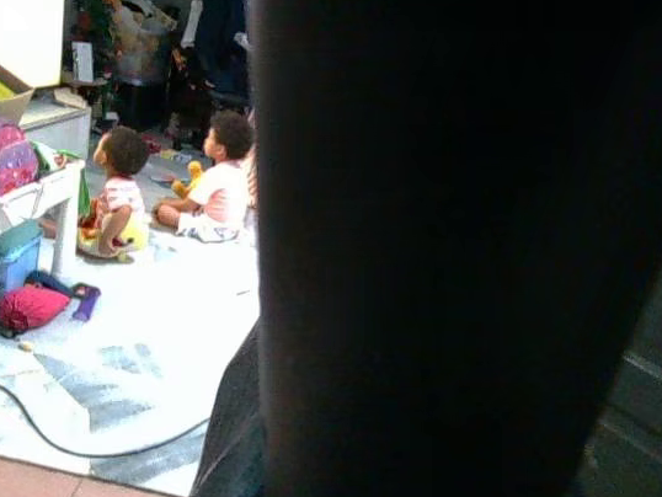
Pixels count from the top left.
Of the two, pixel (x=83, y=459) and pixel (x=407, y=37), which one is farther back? Pixel (x=83, y=459).
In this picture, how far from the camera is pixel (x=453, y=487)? 6.6 centimeters.
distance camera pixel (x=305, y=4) 5.5 centimeters.
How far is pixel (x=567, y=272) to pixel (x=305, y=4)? 4.3 centimeters.
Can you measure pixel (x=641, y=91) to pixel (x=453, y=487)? 5.3 centimeters.
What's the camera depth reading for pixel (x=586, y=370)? 6.3 centimeters.
